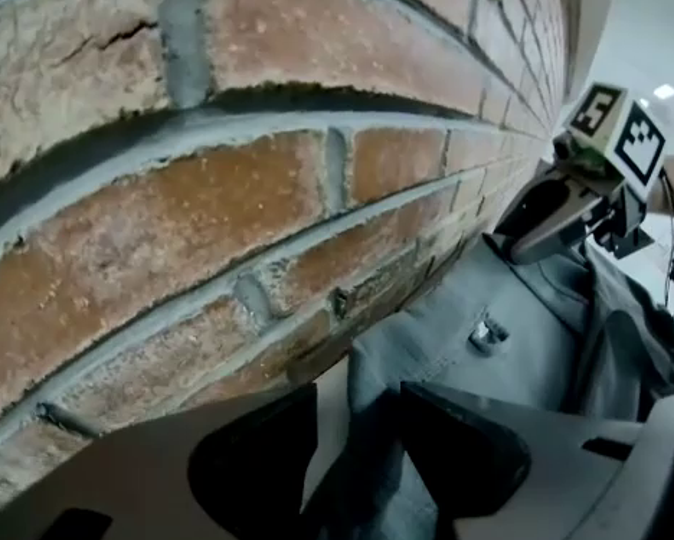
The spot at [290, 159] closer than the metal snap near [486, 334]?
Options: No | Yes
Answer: Yes
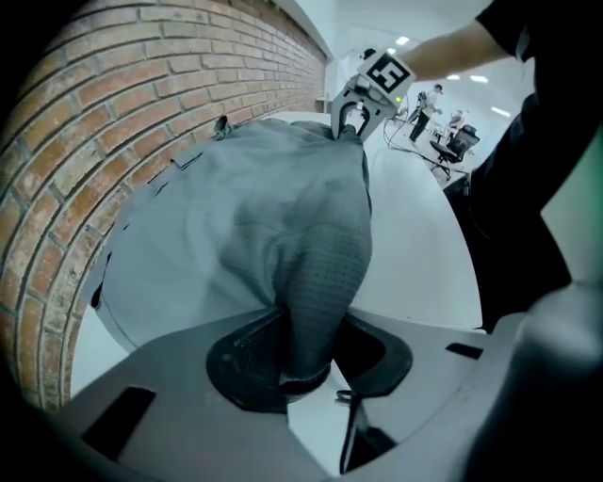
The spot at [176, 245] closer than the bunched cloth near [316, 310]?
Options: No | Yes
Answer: No
